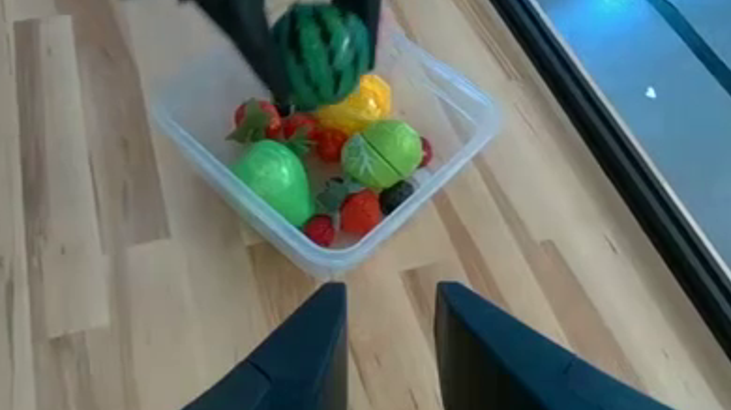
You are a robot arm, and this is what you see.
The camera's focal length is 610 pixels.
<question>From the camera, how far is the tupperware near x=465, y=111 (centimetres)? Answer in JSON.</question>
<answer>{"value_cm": 40.7}</answer>
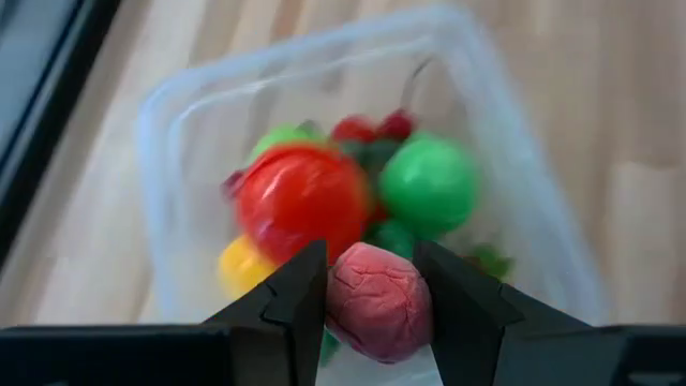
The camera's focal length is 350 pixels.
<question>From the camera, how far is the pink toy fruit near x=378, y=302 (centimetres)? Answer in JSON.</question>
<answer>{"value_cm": 8.5}</answer>
